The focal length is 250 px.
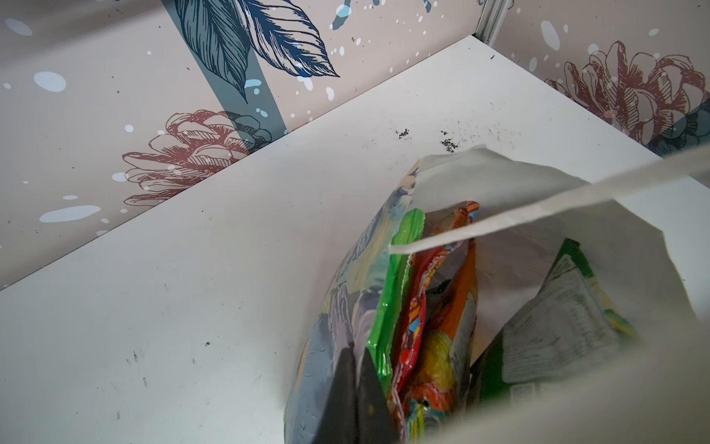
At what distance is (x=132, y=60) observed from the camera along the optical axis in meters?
0.32

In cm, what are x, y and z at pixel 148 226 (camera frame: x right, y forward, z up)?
(-35.3, 42.9, -1.5)

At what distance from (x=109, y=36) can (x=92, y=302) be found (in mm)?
348

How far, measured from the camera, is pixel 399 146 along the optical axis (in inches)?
19.03

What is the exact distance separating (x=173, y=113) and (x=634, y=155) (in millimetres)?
792

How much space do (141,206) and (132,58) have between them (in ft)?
0.78

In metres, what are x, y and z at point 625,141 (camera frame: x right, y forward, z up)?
(0.508, 0.465, 0.132)

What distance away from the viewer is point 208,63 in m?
0.37

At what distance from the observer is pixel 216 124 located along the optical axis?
434 mm

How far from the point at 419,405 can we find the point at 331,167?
395 millimetres

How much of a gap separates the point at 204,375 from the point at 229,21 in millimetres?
453

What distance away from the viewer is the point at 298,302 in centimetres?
36.5

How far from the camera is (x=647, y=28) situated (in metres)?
0.42

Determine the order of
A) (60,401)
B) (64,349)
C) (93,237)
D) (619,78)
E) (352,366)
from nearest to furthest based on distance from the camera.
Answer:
(352,366) → (60,401) → (64,349) → (93,237) → (619,78)

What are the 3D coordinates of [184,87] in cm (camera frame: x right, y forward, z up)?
(-25.1, 37.0, 18.0)

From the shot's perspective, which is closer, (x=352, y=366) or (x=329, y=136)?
(x=352, y=366)

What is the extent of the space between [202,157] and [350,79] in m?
0.33

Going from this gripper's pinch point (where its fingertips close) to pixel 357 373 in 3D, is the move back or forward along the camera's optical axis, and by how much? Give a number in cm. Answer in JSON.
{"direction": "back", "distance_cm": 1.7}

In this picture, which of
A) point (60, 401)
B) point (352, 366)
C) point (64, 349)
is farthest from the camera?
point (64, 349)

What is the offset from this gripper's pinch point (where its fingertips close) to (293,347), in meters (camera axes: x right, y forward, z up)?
(-0.081, 0.244, -0.116)

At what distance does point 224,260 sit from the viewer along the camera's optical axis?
397mm

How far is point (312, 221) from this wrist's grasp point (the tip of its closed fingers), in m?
0.34

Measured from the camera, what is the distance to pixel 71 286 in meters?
0.39

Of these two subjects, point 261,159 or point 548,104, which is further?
point 548,104

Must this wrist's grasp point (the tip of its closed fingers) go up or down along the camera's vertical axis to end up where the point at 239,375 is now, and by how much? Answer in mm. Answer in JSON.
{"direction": "down", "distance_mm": 145}

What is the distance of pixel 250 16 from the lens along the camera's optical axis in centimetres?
35.9
